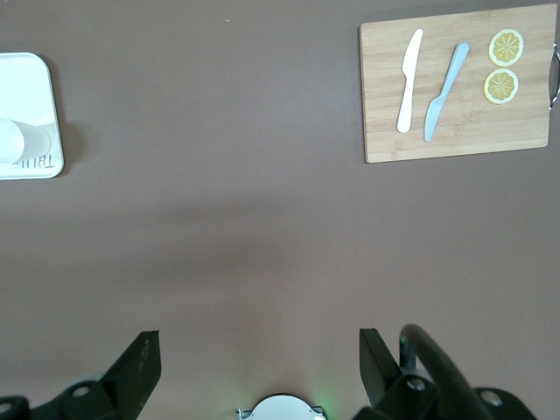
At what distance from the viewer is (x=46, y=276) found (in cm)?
67.8

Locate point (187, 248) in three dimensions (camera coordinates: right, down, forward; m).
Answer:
(-0.185, 0.072, 0.666)

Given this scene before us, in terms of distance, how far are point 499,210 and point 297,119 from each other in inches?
16.88

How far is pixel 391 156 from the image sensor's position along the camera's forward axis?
2.026ft

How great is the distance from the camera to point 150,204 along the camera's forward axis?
2.134 feet

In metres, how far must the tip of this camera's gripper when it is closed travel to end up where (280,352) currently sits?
0.59

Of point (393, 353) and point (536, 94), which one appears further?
point (393, 353)

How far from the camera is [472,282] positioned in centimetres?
67.9

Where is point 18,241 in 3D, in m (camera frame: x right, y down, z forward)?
(-0.521, 0.059, 0.664)

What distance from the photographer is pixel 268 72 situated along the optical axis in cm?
60.7

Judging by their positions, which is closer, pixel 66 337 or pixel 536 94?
pixel 536 94

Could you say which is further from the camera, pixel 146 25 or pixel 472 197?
pixel 472 197

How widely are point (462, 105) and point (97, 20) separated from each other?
2.183 feet

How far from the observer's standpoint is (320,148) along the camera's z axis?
2.071ft

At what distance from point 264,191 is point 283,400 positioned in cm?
44.4

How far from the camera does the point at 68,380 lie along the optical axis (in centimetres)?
71.8

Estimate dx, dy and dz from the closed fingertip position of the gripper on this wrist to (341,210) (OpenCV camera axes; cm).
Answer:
(12.6, -6.2, 48.9)

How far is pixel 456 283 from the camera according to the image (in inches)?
26.73

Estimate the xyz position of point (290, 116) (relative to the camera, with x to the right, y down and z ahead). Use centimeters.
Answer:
(1.5, -17.4, 62.1)

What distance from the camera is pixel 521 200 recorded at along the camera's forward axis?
0.65 metres

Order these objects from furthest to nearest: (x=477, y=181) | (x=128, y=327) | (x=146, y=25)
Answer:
1. (x=128, y=327)
2. (x=477, y=181)
3. (x=146, y=25)

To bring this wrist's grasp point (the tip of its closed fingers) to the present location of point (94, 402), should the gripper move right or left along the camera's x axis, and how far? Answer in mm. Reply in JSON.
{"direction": "left", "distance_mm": 44}

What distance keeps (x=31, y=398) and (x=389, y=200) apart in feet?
2.83

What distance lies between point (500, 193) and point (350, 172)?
0.29 m

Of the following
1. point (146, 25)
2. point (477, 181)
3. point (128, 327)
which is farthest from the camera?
point (128, 327)

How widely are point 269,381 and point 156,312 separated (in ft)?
0.91

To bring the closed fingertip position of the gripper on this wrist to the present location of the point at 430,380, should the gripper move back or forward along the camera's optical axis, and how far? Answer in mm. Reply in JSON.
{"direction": "back", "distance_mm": 59}
